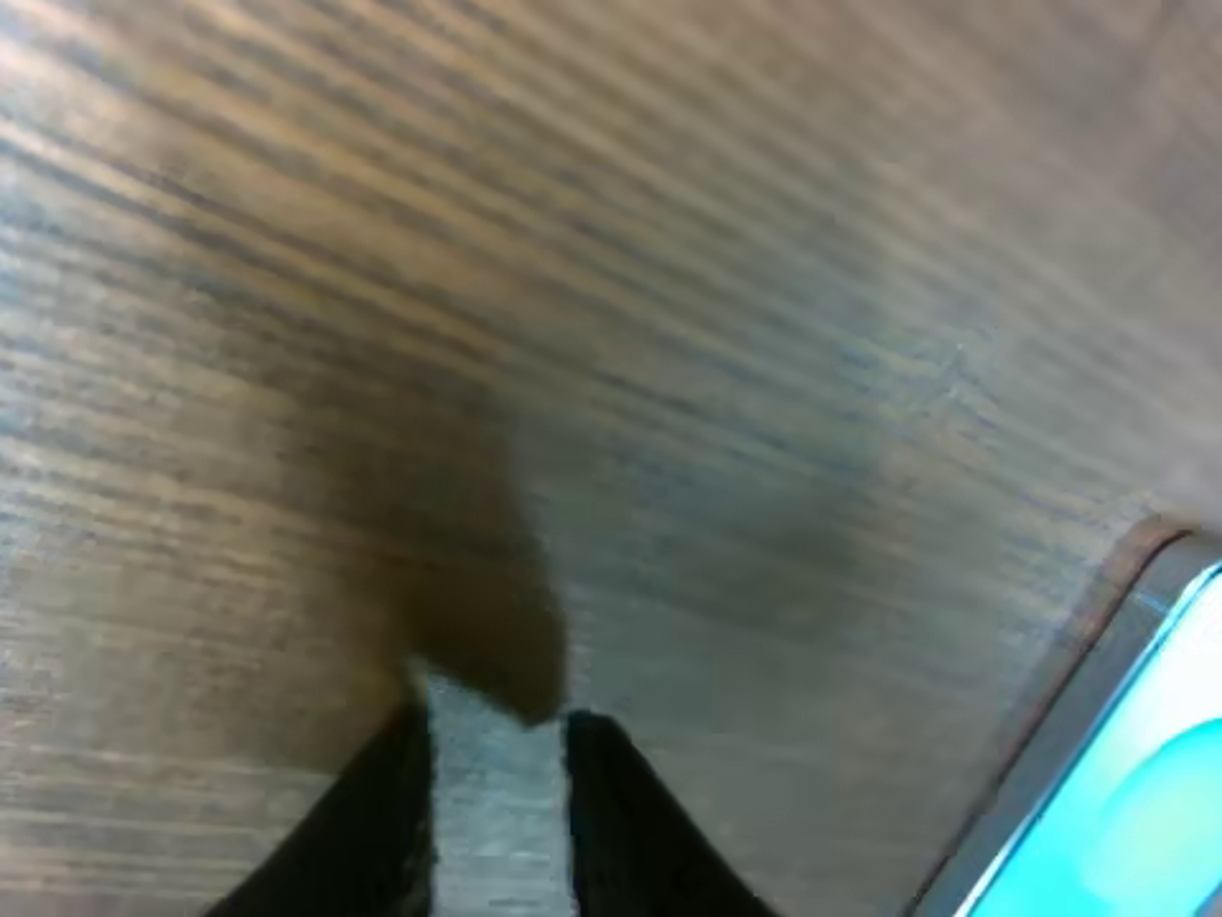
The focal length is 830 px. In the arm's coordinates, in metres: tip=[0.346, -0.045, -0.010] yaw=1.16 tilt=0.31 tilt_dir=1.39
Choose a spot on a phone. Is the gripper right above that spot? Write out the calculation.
Phone: at (1162, 767)
Going straight down, the gripper lands at: (490, 724)
Offset right in the picture ~ 0.117 m
Offset up in the picture ~ -0.034 m
Picture right, in the arm's axes = (cos(yaw), sin(yaw)) = (cos(1.16), sin(1.16)) = (0.399, 0.917)
Picture up, in the arm's axes = (-sin(yaw), cos(yaw)) = (-0.917, 0.399)
Move = offset right * picture right + offset up * picture up = 0.117 * (0.399, 0.917) + (-0.034) * (-0.917, 0.399) = (0.078, 0.094) m
Target = tip + move = (0.346, -0.045) + (0.078, 0.094) = (0.424, 0.049) m
Length of the move = sqrt(0.078**2 + 0.094**2) = 0.122 m
Lined up (within 0.02 m)? 0.122 >= 0.02, so no
